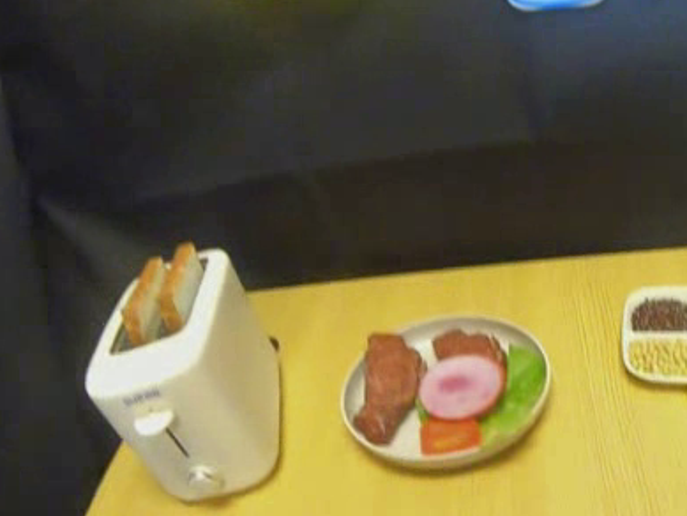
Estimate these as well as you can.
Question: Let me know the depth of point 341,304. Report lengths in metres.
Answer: 0.786

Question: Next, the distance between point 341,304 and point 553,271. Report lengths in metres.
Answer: 0.290

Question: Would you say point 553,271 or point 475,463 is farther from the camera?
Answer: point 553,271

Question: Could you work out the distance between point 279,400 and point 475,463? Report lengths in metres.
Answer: 0.245

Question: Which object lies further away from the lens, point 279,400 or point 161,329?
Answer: point 279,400

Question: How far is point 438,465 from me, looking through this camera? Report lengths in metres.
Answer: 0.446

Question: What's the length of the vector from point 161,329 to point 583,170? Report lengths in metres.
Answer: 0.516

